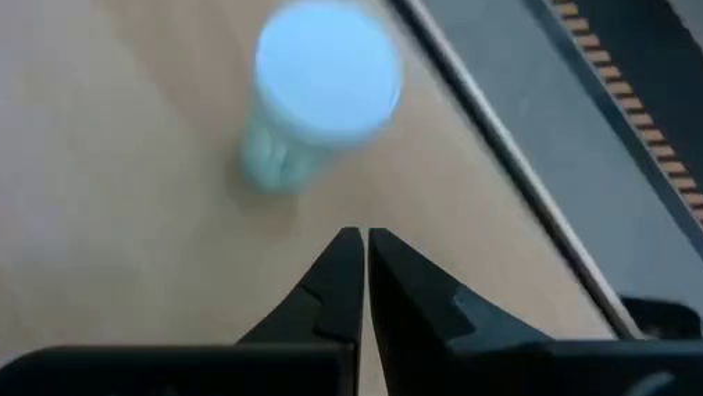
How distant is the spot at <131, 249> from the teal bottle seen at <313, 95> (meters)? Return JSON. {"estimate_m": 0.071}
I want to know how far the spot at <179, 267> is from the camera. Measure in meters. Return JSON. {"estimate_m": 0.120}
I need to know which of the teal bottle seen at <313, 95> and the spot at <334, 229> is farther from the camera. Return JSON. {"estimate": "spot at <334, 229>"}
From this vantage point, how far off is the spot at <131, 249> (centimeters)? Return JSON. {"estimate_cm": 11.7}
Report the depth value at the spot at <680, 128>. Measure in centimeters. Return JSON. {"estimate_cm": 159.0}
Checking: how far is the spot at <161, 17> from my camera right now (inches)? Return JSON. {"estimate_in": 5.1}
